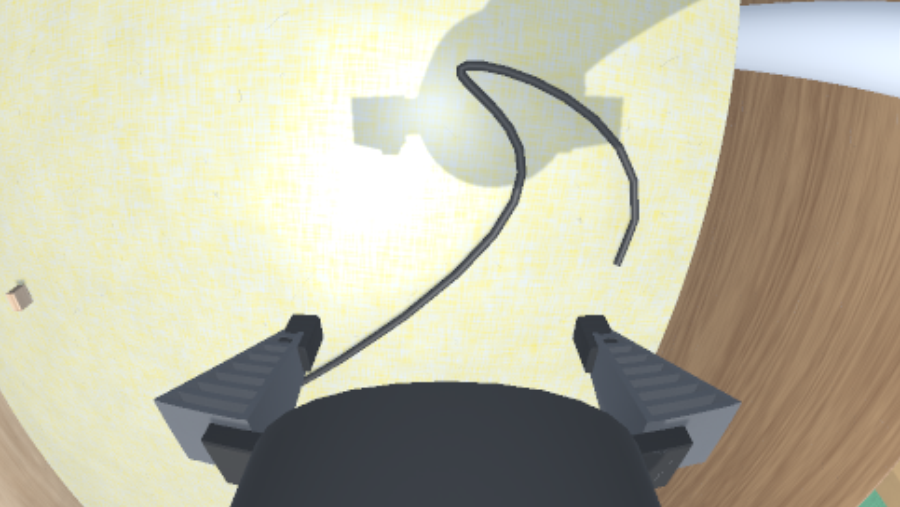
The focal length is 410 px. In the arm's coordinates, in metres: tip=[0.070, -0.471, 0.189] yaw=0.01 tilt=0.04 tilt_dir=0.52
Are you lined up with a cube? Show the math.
Cube: pixel (19, 297)
Where the gripper would land: (440, 204)
Offset right in the picture ≈ -0.384 m
Offset up in the picture ≈ -0.074 m
Picture right, in the arm's axes = (cos(yaw), sin(yaw)) = (cos(0.01), sin(0.01)) = (1.000, 0.010)
Picture up, in the arm's axes = (-sin(yaw), cos(yaw)) = (-0.010, 1.000)
Move = offset right * picture right + offset up * picture up = -0.384 * (1.000, 0.010) + (-0.074) * (-0.010, 1.000) = (-0.383, -0.078) m
Goal = tip + move = (0.070, -0.471) + (-0.383, -0.078) = (-0.313, -0.549) m
Length of the move = sqrt((-0.383)^2 + (-0.078)^2) = 0.391 m
Lined up (within 0.02 m)? 0.391 >= 0.02, so no
